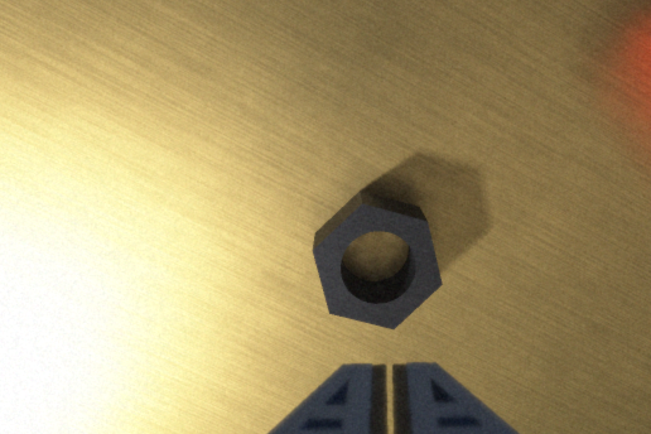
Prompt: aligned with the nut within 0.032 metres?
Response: Yes

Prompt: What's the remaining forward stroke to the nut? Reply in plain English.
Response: To be level with the nut, the gripper must still advance 0.100 metres.

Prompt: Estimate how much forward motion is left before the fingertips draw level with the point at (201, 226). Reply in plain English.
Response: The forward offset of the point at (201, 226) from the gripper's fingertips along the gripper's axis is 0.108 metres.

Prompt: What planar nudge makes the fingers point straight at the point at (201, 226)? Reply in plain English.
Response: Getting the TCP in line with the point at (201, 226) takes 0.065 metres left and 0.004 metres up.

